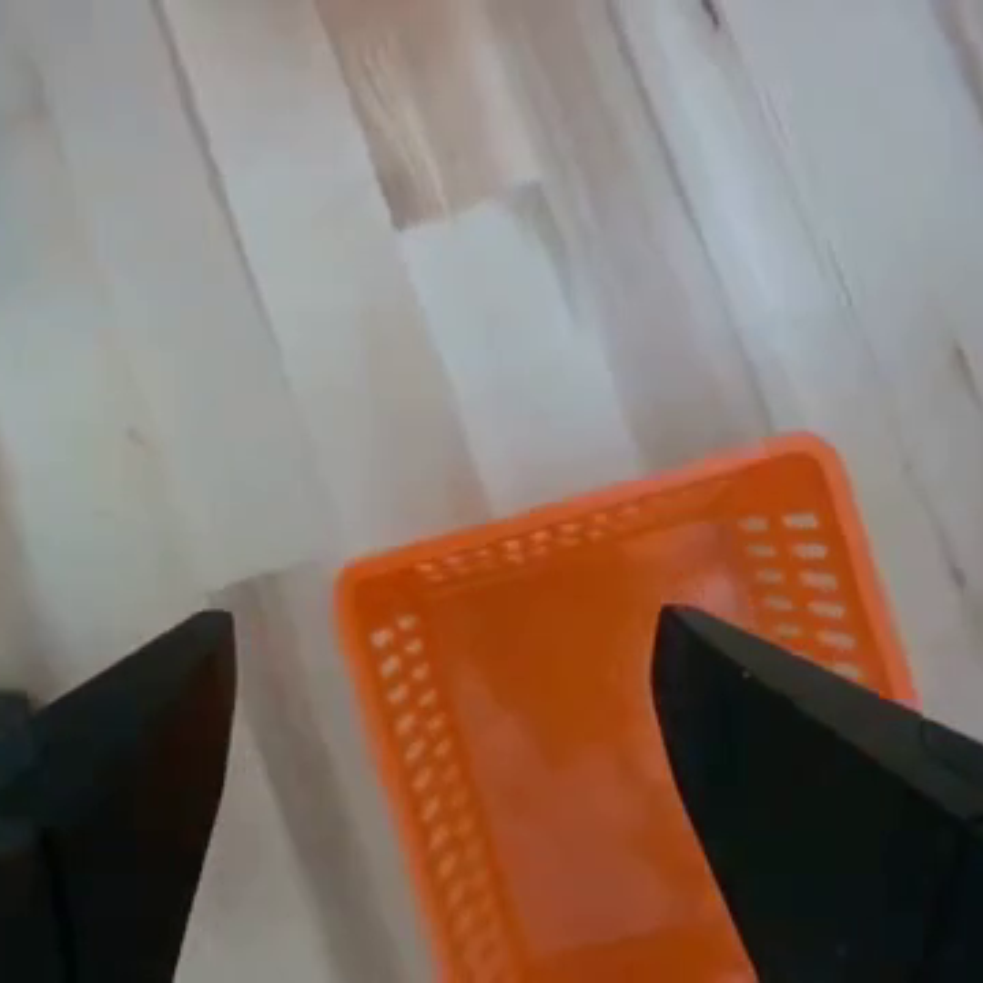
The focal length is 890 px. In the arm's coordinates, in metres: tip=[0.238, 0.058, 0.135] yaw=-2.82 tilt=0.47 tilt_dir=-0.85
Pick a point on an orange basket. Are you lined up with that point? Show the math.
Orange basket: at (498, 618)
Going straight down, the gripper lands at: (503, 603)
Gap right in the image ≈ -0.002 m
Gap up in the image ≈ -0.005 m
Image right, in the arm's axes = (cos(yaw), sin(yaw)) = (cos(-2.82), sin(-2.82)) = (-0.949, -0.316)
Image up, in the arm's axes = (-sin(yaw), cos(yaw)) = (0.316, -0.949)
Move = gap right * image right + gap up * image up = -0.002 * (-0.949, -0.316) + (-0.005) * (0.316, -0.949) = (0.000, 0.005) m
Goal = tip + move = (0.238, 0.058) + (0.000, 0.005) = (0.238, 0.063) m
Length of the move = sqrt(0.000^2 + 0.005^2) = 0.005 m
Lined up (within 0.02 m)? 0.005 < 0.02, so yes
